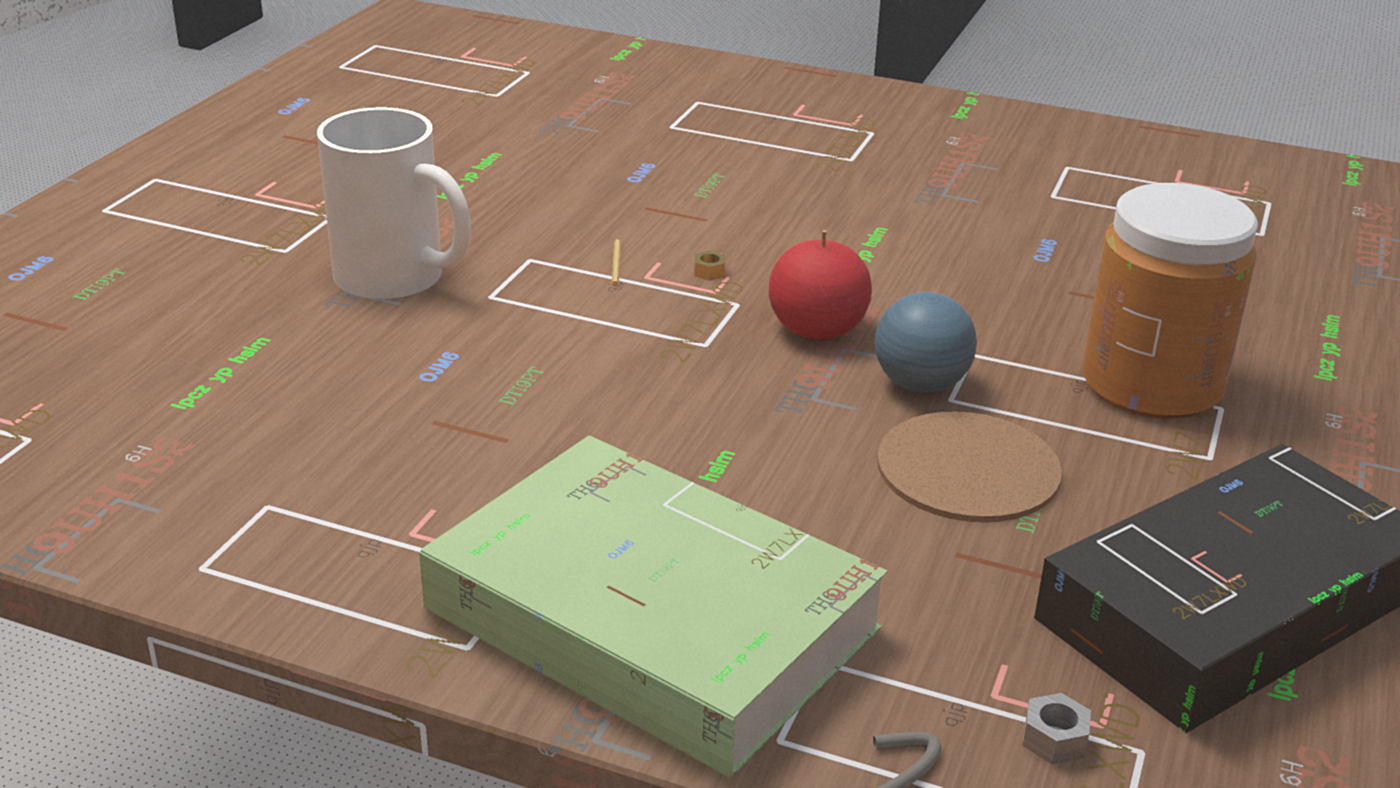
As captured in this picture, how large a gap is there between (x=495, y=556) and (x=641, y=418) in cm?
18.0

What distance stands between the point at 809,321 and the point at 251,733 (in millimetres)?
854

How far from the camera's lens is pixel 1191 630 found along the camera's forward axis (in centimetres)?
69.2

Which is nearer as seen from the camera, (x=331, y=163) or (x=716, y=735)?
(x=716, y=735)

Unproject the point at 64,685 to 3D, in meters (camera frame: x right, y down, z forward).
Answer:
(-0.621, 0.285, 1.585)

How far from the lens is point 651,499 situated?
2.522 ft

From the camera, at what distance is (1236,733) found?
2.271 feet

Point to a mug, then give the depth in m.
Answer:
(386, 203), 0.960 m

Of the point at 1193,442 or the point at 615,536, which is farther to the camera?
the point at 1193,442

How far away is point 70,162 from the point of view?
2.601 meters

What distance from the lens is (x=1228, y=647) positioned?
683 millimetres

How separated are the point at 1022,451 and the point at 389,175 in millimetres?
398

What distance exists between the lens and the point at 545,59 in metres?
1.340

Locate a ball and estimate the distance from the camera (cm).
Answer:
[925,342], 88.0 cm

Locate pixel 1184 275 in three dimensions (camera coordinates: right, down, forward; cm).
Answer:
(25.3, -6.2, 84.8)

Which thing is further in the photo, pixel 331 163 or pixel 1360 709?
pixel 331 163

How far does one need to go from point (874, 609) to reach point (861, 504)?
99mm

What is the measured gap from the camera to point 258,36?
310.1 cm

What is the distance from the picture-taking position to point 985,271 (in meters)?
1.043
